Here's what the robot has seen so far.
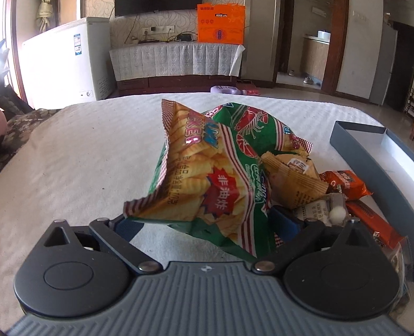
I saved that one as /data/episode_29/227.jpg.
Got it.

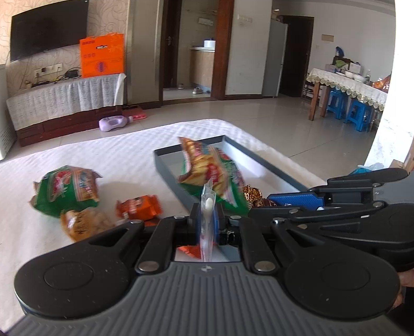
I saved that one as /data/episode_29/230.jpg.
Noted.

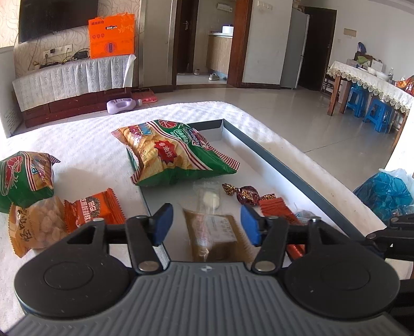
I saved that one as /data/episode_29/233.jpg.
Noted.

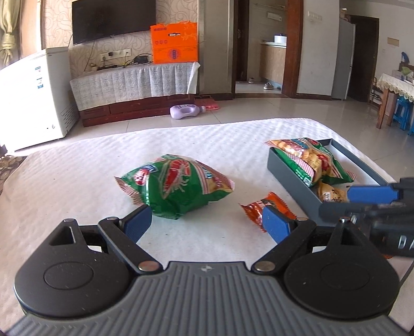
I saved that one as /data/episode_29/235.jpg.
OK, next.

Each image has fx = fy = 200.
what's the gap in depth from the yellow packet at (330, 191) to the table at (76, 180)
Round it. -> Approximately 10 cm.
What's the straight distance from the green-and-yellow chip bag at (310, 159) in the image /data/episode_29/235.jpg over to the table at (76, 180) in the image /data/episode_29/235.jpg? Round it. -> Approximately 40 cm.
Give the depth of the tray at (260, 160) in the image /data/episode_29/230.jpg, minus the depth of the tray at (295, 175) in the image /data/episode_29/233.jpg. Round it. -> 15 cm.
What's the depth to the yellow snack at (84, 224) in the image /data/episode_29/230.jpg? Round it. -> Approximately 21 cm.
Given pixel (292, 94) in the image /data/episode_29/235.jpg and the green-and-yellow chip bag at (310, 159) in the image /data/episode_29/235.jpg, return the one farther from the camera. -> Pixel (292, 94) in the image /data/episode_29/235.jpg.
